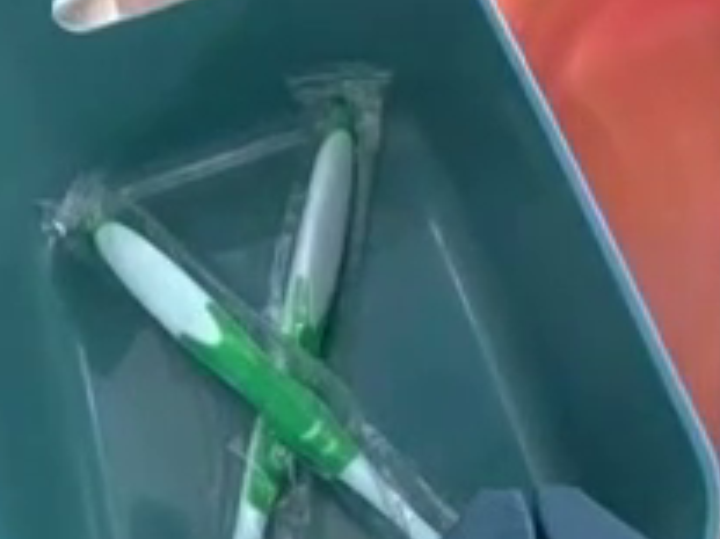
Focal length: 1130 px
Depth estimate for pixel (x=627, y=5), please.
Pixel (x=627, y=5) sits about 0.318m away.

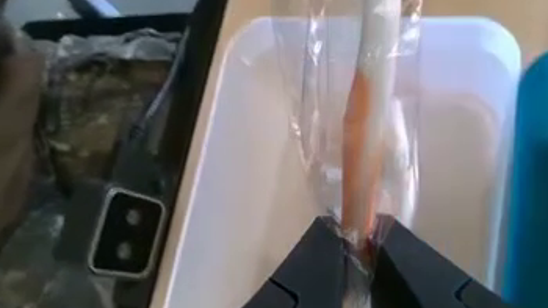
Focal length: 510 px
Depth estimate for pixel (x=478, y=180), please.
Pixel (x=478, y=180) sits about 0.233m away.

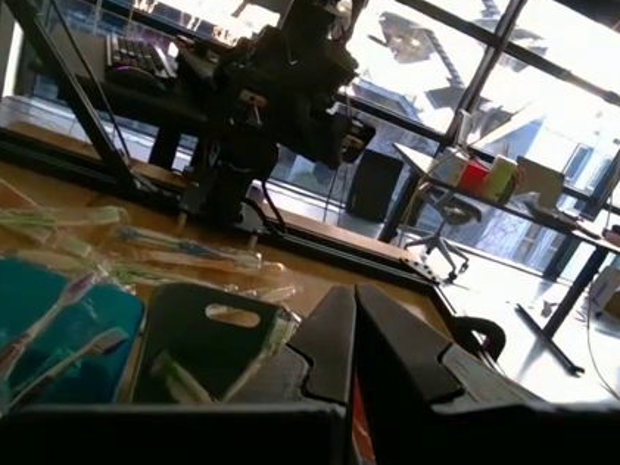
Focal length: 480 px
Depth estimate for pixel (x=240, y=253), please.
Pixel (x=240, y=253) sits about 0.644m away.

